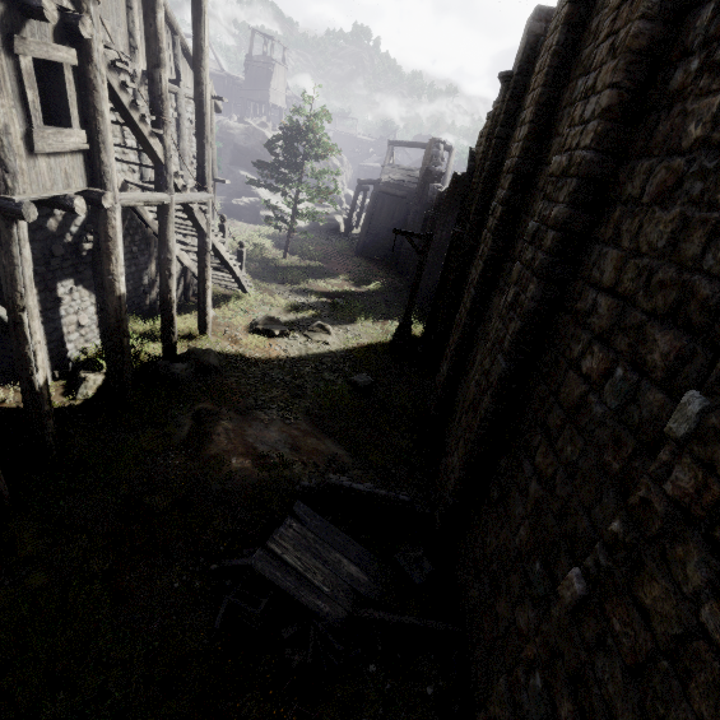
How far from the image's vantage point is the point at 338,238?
115ft

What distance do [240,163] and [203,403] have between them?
3198 centimetres

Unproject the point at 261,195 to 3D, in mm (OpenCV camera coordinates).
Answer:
(-8515, -13961, 35273)

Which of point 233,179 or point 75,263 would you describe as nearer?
point 75,263

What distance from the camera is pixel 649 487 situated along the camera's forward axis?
2.80 meters

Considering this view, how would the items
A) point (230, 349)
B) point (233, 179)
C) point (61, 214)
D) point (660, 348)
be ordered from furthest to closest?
point (233, 179) → point (230, 349) → point (61, 214) → point (660, 348)

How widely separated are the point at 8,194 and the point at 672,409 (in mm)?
9065

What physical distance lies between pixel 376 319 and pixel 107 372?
1280 centimetres

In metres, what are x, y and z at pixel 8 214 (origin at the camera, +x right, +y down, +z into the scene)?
(-5.55, -2.27, 6.34)

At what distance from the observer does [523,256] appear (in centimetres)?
700

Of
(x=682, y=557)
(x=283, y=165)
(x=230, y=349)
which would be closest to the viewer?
(x=682, y=557)

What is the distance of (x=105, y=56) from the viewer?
25.7 feet

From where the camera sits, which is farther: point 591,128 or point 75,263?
point 75,263

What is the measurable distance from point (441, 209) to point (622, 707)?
20687mm

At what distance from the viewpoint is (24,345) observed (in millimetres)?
7112

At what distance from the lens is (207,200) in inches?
500

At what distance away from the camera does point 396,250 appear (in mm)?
31220

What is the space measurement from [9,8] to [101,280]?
14.7 feet

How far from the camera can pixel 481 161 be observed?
14.6m

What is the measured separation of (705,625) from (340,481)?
22.9 feet

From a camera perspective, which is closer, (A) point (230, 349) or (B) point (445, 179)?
(A) point (230, 349)

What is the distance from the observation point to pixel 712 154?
368cm

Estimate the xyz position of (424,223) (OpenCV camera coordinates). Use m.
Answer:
(3.67, -7.81, 24.07)
